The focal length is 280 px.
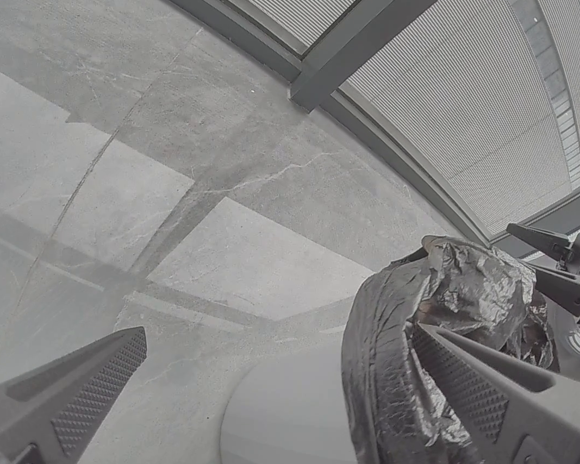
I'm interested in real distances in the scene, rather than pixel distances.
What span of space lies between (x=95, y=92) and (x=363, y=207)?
544 millimetres

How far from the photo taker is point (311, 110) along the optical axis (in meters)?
0.640

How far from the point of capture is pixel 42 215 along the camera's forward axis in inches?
7.96

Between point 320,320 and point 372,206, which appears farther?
point 372,206

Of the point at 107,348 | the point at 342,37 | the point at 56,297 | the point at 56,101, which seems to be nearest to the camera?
the point at 107,348

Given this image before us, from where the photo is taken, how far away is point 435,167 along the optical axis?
3.268 feet

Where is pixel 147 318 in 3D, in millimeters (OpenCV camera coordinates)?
(-131, 84, 241)

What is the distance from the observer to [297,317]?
36.4cm

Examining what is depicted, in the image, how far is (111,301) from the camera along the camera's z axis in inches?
8.82

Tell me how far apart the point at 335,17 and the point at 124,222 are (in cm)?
67.7

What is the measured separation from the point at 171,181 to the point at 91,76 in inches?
7.29

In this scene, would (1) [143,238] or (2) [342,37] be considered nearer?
(1) [143,238]

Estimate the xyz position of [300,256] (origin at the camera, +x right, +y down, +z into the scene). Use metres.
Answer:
(0.015, 0.037, 0.414)

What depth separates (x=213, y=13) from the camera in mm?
498

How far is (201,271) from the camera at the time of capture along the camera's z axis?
30.0 centimetres

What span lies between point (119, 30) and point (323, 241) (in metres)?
0.496

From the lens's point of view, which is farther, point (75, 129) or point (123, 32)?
point (123, 32)

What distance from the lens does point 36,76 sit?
22.4cm

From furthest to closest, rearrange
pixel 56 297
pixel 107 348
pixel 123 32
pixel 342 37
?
pixel 342 37, pixel 123 32, pixel 56 297, pixel 107 348

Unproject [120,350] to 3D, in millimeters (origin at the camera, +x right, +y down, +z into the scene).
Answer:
(-51, 38, 76)

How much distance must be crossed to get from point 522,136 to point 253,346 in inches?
45.92

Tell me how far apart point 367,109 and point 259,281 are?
2.152 ft

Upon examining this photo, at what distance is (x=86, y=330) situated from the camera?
20.0 cm
